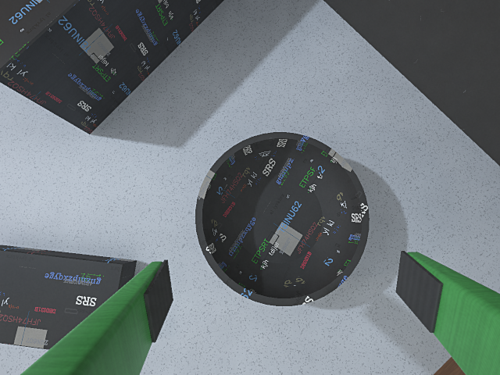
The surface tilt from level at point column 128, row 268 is 90°.
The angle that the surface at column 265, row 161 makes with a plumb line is 45°.
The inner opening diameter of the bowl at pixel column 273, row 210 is 95 mm.
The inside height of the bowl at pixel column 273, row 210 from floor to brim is 28 mm.
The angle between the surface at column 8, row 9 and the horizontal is 0°.
